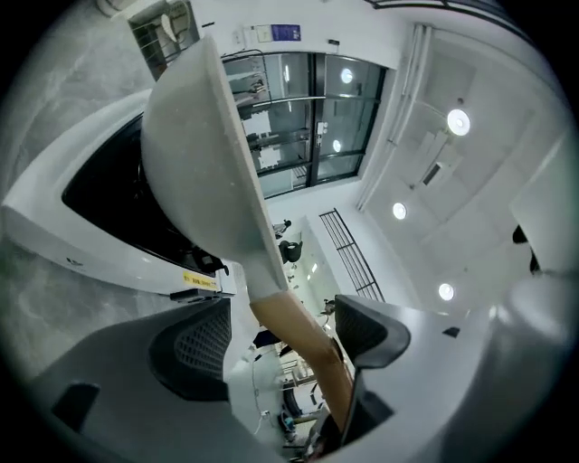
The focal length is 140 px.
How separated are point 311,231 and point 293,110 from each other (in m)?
3.590

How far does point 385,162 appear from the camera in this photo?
10.339 feet

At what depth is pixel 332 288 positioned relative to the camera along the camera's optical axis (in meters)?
4.228

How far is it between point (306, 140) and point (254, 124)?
1.223 m

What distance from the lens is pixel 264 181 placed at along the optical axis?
11.377 feet

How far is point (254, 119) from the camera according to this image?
2.087 metres

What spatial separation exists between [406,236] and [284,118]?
5.084 m

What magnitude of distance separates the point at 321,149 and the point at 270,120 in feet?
5.209

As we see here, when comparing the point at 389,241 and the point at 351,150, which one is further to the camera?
the point at 389,241

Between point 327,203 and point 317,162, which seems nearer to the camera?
point 317,162

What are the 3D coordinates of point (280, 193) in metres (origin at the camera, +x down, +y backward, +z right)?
(-1.181, -3.994, -0.189)

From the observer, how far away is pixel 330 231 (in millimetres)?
4662

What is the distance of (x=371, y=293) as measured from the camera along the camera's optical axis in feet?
11.862

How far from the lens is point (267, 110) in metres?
2.010

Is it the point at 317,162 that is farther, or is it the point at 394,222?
the point at 394,222

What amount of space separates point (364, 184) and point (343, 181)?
0.904m

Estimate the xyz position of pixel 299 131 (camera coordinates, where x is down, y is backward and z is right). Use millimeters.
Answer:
(-2188, -2559, 294)

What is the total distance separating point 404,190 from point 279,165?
4.063 metres

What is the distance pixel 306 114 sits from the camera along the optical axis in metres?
2.258

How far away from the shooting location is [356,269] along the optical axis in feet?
13.134

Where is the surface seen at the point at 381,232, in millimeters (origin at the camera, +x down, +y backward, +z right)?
(17, -4649, 3657)
